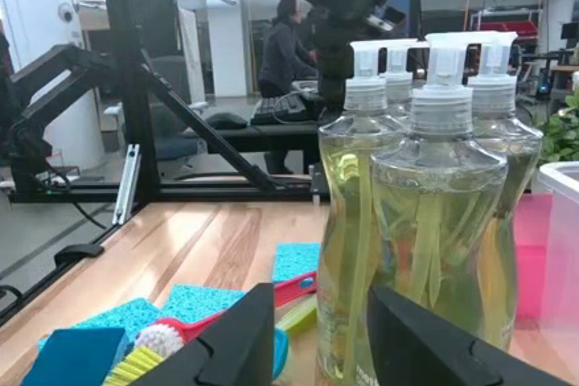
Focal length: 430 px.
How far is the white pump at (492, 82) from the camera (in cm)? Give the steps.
True span ≈ 3.4 cm
Endpoints: (492, 32), (492, 111)
Apparent span = 111 - 32 = 79 px
Depth = focal length * true span / apparent span = 430 * 3.4 / 79 = 18.5 cm
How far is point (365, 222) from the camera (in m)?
0.240
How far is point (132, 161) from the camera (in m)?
0.708
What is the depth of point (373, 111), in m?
0.240
